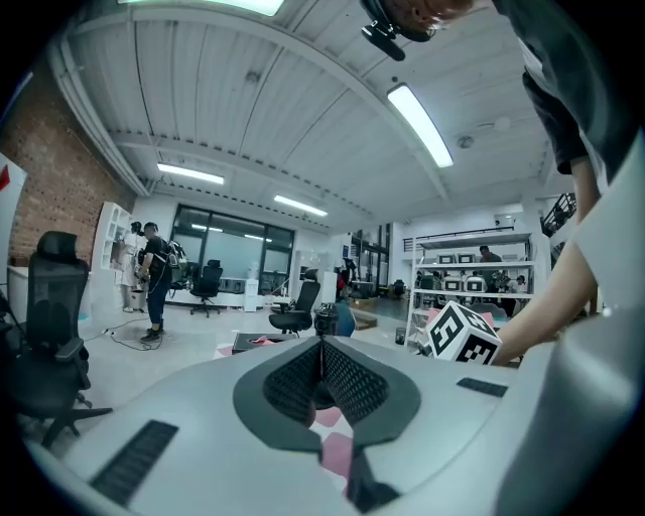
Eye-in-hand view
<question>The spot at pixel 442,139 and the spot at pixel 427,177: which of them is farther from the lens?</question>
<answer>spot at pixel 427,177</answer>
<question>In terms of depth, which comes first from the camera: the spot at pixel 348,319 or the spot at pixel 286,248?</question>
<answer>spot at pixel 348,319</answer>
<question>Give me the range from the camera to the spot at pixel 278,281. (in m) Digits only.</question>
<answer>4.77</answer>
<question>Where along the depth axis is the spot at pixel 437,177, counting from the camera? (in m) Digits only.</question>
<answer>1.92</answer>
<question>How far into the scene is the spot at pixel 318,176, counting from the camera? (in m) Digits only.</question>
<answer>2.68</answer>
